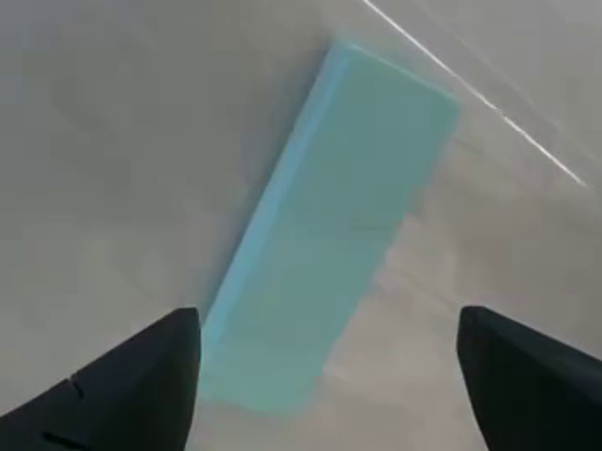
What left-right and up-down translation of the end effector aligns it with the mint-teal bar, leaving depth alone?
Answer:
Needs 0.0 inches to the left and 0.3 inches up to point at the mint-teal bar.
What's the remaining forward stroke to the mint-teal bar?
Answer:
About 1.6 inches, forward only.
